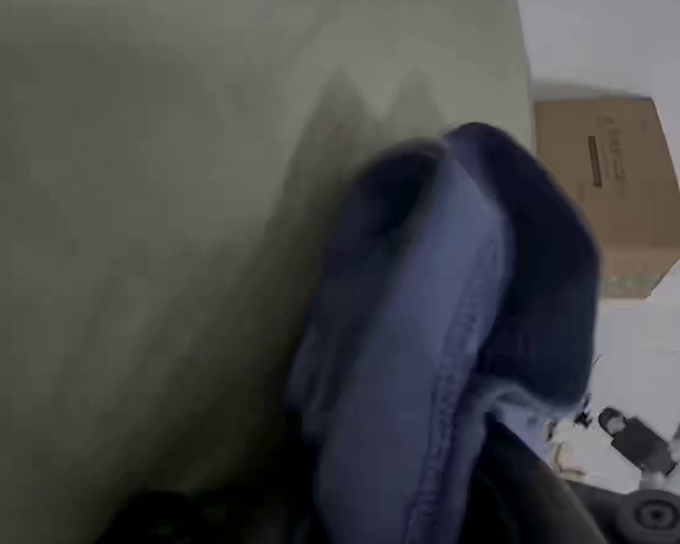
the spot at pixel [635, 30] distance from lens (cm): 57.3
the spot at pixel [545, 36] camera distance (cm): 75.6
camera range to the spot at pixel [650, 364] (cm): 215.1
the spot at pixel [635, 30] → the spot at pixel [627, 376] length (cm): 299.0
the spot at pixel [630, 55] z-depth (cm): 66.3
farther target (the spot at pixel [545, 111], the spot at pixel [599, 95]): spot at pixel [545, 111]
